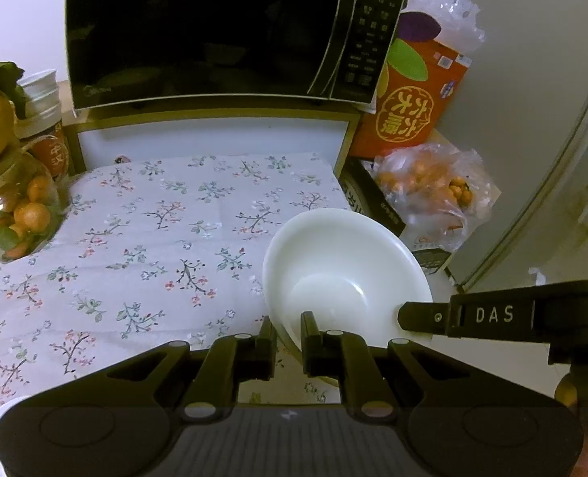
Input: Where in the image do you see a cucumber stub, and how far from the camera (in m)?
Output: No cucumber stub in view, so I can't say.
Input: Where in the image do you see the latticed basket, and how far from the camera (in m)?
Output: I can't spot any latticed basket.
Input: Estimate depth: the floral tablecloth at (x=148, y=241).
Output: 0.32 m, roughly.
